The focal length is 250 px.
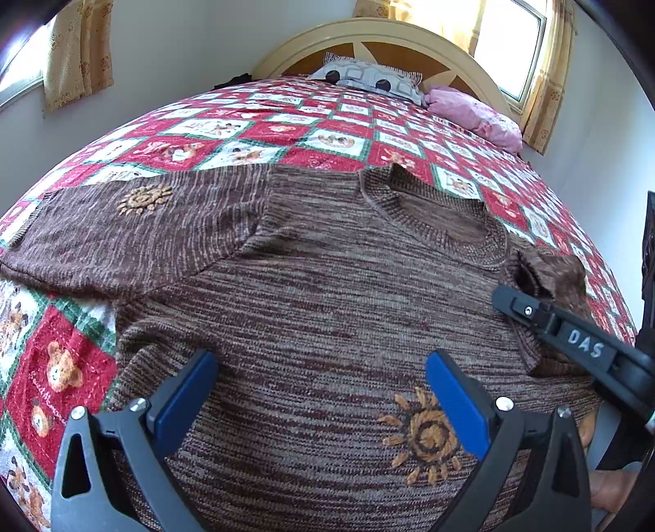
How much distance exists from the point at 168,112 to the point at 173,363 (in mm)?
596

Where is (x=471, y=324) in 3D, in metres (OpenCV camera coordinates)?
(0.102, 0.031, 0.147)

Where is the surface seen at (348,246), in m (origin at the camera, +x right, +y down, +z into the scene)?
(0.019, -0.023, 0.173)

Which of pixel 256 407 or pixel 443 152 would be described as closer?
pixel 256 407

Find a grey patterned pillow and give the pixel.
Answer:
(368, 80)

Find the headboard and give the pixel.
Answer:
[368,41]

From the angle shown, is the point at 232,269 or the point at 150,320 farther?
the point at 232,269

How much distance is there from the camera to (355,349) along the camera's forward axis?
0.409 feet

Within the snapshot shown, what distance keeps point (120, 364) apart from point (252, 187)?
17.3 cm

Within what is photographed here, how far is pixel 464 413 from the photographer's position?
6.8 centimetres

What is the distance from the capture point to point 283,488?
0.076 m

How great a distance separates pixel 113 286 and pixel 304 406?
0.128 metres

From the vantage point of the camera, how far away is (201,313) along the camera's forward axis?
4.79 inches

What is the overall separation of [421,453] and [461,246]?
6.99 inches

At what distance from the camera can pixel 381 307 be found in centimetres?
14.5

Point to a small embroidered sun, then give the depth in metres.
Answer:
(143, 198), 0.182 metres

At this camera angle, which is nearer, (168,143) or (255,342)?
(255,342)

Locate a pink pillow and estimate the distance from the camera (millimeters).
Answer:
[475,112], 880 millimeters

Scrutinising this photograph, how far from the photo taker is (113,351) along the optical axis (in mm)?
97

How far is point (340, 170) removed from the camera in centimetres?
26.5

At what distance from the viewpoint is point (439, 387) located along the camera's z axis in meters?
0.092
